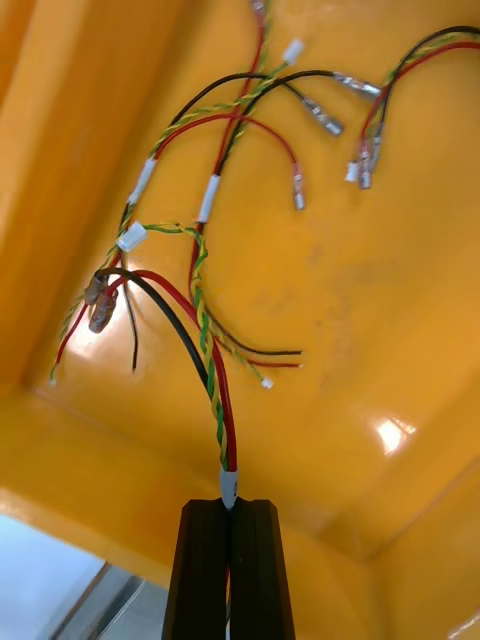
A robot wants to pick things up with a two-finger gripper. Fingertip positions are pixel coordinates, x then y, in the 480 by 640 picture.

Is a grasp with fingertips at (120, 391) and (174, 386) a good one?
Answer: No

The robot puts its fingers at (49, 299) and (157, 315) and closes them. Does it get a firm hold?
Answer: No

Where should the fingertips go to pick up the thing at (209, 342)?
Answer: [[131, 367], [281, 393]]

